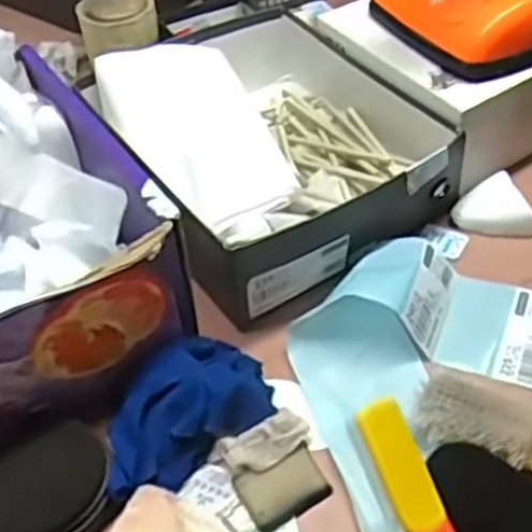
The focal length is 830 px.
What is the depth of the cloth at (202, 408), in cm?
62.2
